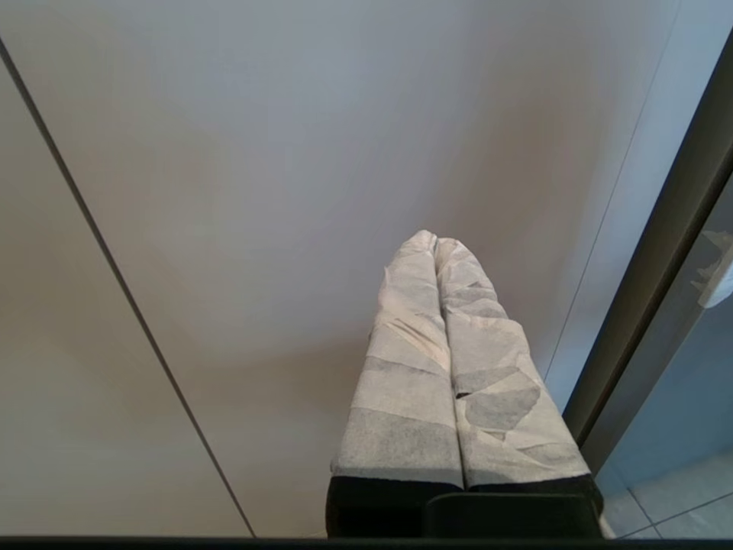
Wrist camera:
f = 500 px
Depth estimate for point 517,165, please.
Roughly 0.431 meters.

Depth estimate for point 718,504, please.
Roughly 0.933 meters.

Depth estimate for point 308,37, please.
Roughly 0.314 meters.

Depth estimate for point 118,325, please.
Roughly 0.424 meters.

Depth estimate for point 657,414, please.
Roughly 0.714 meters.

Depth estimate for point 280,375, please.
Roughly 0.527 meters.

